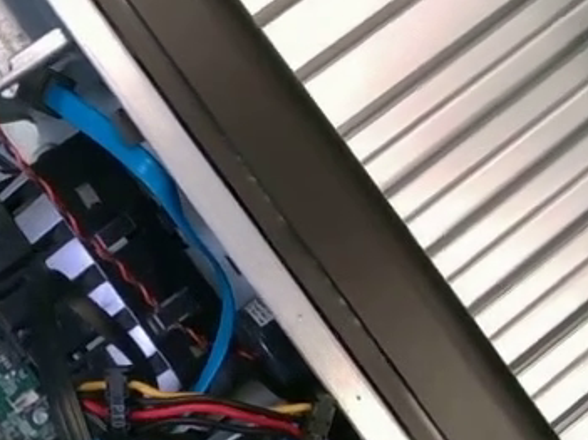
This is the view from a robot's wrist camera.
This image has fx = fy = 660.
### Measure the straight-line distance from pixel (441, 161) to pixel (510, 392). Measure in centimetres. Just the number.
21.6

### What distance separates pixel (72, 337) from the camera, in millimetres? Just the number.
243

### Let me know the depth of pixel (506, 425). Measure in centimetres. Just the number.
19.3

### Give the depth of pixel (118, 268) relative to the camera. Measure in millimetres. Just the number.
235

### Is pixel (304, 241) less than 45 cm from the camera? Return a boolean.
true

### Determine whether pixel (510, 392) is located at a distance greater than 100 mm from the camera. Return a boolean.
true

